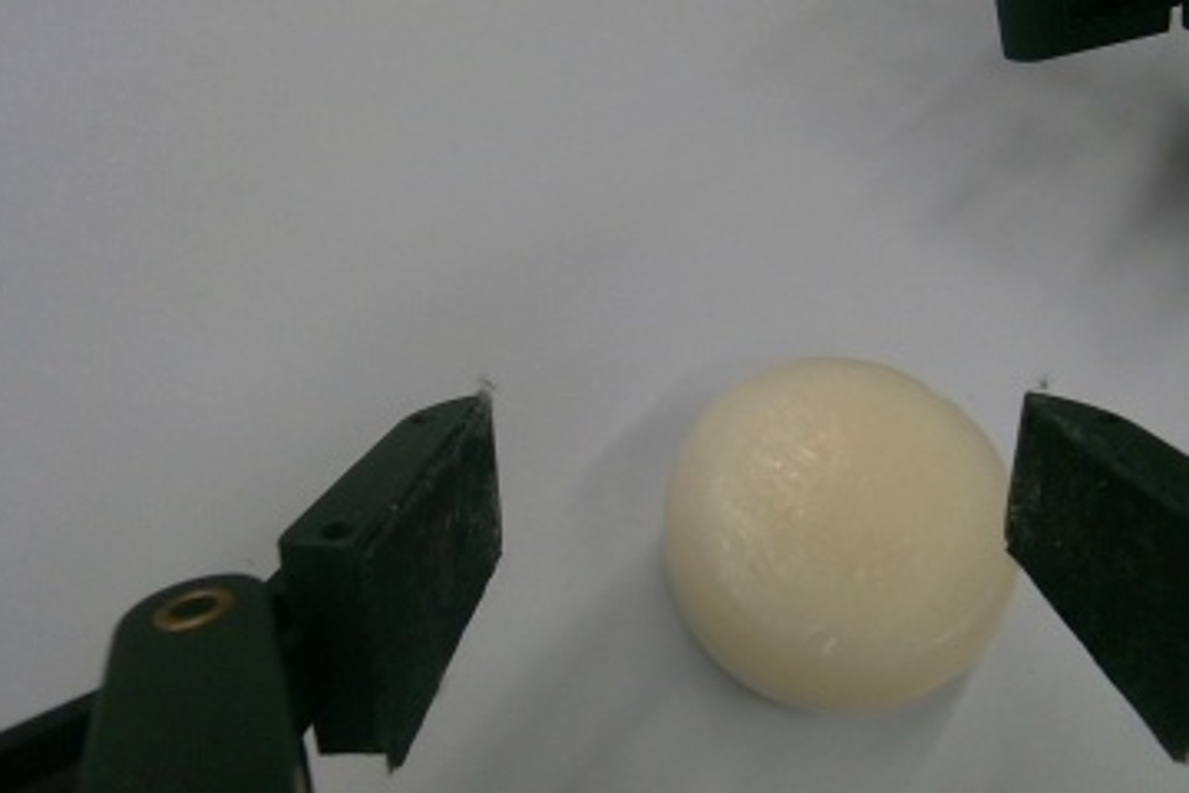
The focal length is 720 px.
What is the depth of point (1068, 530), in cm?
8.7
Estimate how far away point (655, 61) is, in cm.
25.6
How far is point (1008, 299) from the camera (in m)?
0.203
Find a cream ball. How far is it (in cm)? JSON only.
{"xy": [837, 533], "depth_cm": 12.6}
